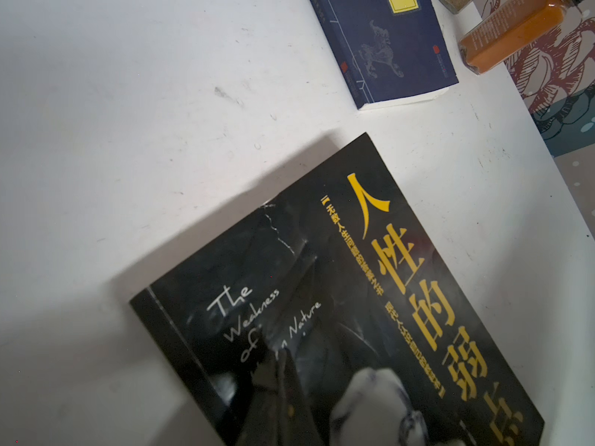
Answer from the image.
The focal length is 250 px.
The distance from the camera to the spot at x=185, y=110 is 114 millimetres.
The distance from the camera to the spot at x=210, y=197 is 112 millimetres.
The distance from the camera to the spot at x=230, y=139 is 125 millimetres.
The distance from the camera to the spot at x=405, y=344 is 133 millimetres.
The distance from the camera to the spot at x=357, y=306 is 125 millimetres.
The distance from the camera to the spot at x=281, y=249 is 112 millimetres.
